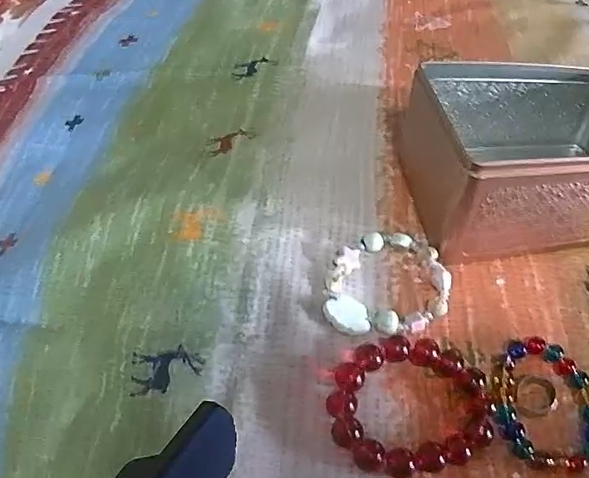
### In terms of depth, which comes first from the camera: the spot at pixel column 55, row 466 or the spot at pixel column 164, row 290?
the spot at pixel column 55, row 466

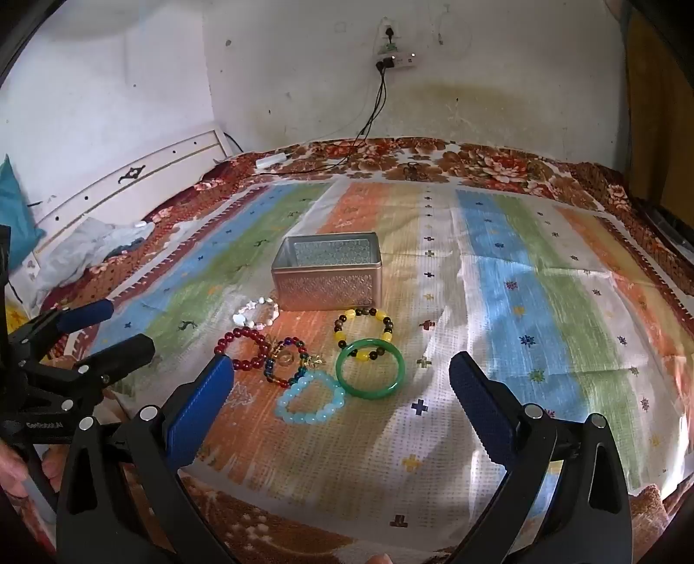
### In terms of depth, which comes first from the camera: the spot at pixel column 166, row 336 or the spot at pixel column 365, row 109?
the spot at pixel column 166, row 336

